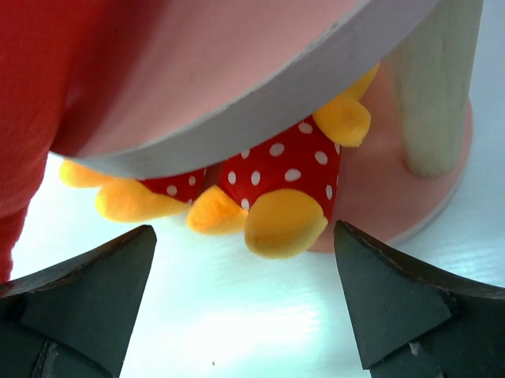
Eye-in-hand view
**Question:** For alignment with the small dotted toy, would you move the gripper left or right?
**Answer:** right

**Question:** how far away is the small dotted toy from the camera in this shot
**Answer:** 16.5 cm

